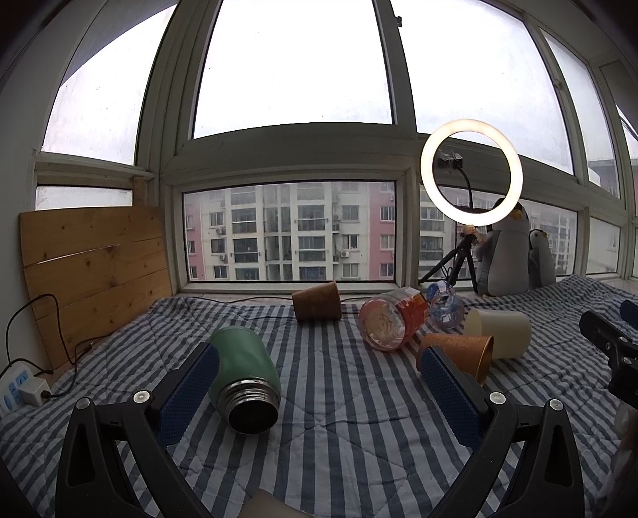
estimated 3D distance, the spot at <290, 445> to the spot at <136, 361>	27 cm.
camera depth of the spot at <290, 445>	18 cm.
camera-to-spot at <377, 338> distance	35 cm.
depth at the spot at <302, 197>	65 cm.
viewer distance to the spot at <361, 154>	56 cm.
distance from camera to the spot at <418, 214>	60 cm.
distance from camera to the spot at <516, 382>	21 cm.
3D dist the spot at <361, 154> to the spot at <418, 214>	22 cm.
